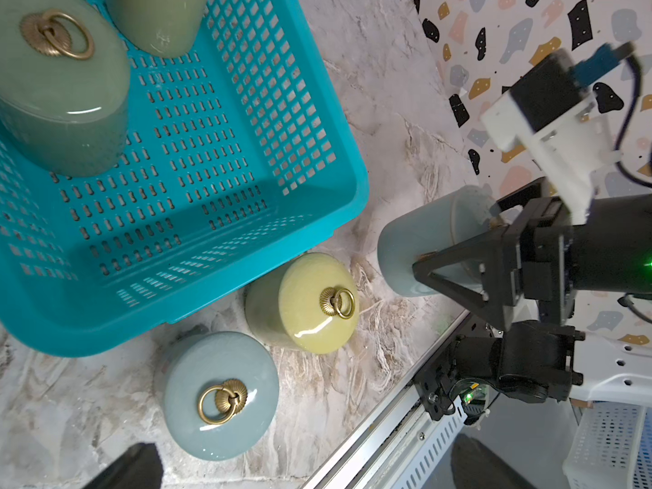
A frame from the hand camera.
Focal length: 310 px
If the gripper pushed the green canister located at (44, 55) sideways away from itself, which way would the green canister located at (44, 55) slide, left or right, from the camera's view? left
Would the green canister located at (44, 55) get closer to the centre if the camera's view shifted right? no
